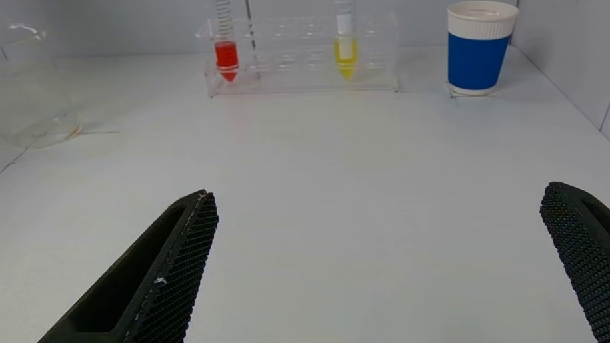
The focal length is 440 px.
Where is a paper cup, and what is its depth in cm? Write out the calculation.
Pixel: (486, 56)
Edges: (483, 1), (483, 94)
Span in pixels = 94 − 1 = 93 px
True span ≈ 10.9 cm
Distance = focal length × true span / span in pixels = 440 × 10.9 / 93 = 51.6 cm
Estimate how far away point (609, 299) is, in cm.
9.2
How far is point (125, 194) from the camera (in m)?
0.381
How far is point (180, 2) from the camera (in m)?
0.634
